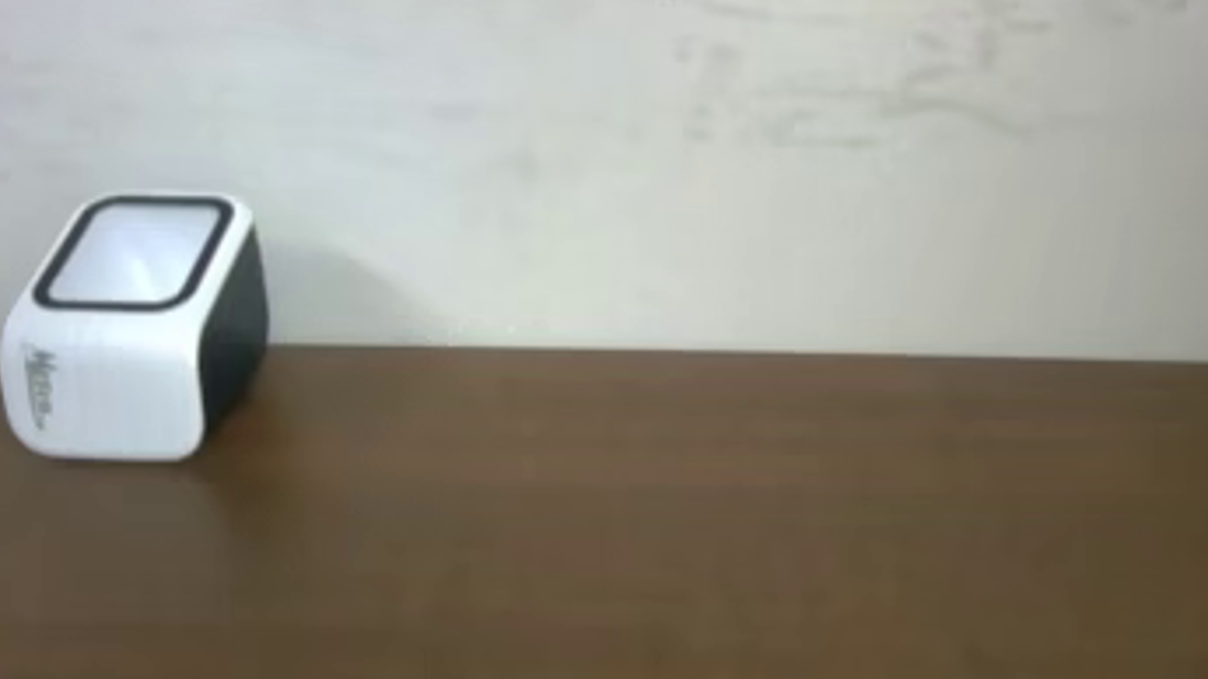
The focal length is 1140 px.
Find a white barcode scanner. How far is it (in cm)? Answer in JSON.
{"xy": [134, 337], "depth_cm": 48.6}
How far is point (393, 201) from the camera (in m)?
0.597
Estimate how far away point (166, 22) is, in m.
0.553
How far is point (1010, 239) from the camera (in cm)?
60.0
